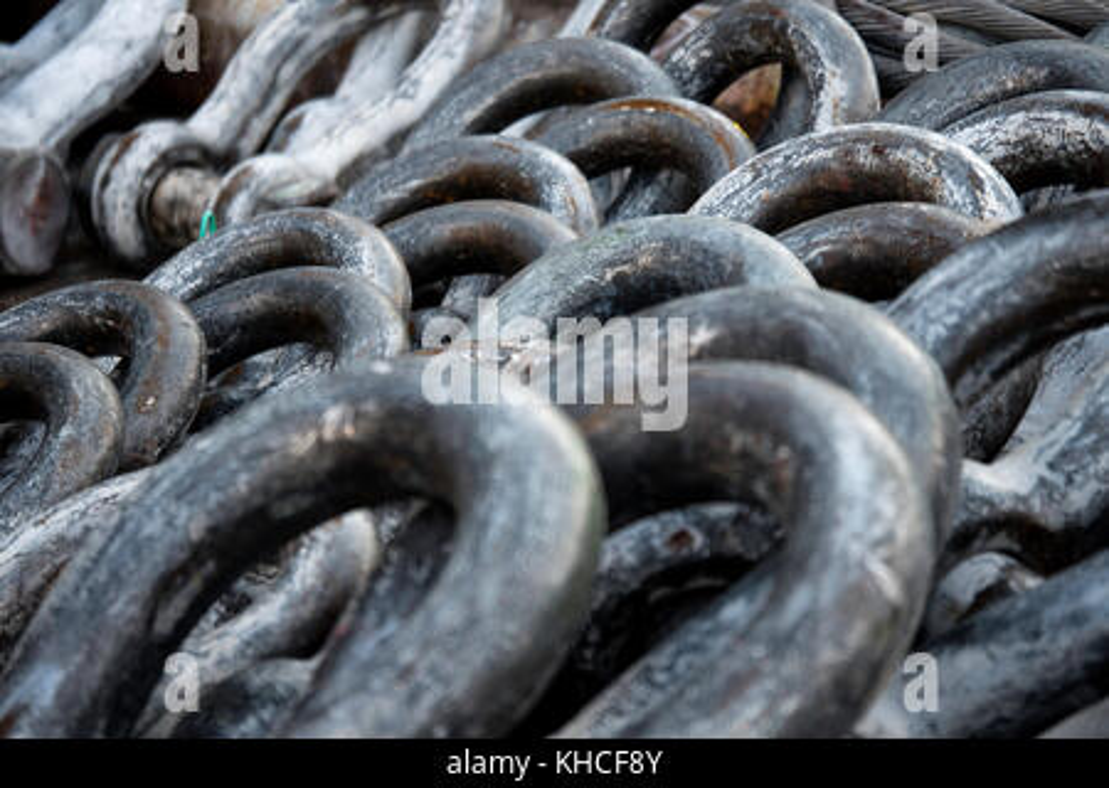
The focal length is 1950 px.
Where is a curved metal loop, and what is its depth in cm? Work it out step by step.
Location: (777, 599)
Edges: (757, 732), (787, 373)
Apparent span = √((787 − 757)² + (732 − 373)²) = 360 px
Actual span ≈ 19.0 cm
Distance from the camera = focal length × actual span / apparent span = 1950 × 19.0 / 360 = 102.9 cm
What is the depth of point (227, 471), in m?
1.136
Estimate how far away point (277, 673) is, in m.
1.233
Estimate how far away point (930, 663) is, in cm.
117.9
